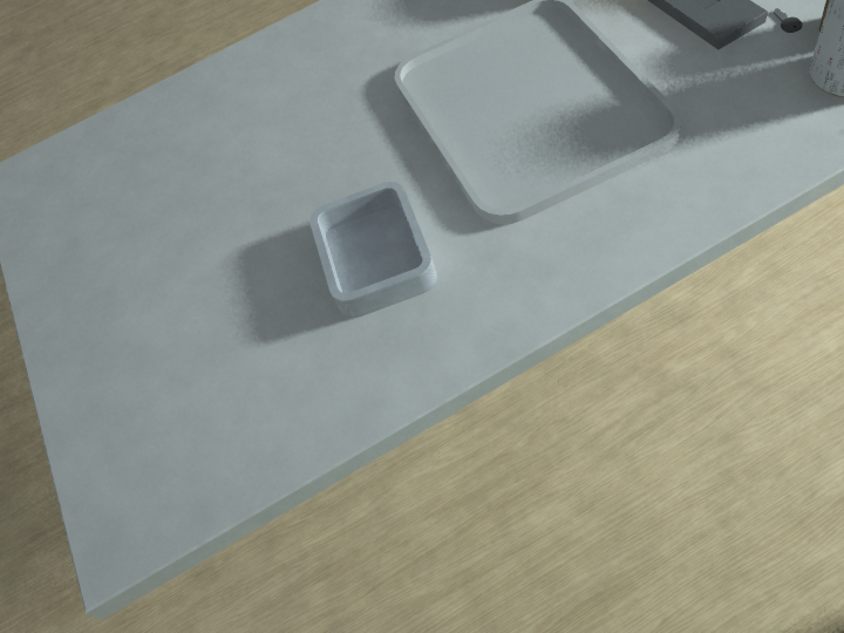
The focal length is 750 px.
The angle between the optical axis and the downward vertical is 33 deg.
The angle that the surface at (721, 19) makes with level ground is 0 deg.
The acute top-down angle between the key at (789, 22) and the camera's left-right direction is 73 deg.
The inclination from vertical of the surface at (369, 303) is 0 deg.
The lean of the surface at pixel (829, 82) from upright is 0 deg.
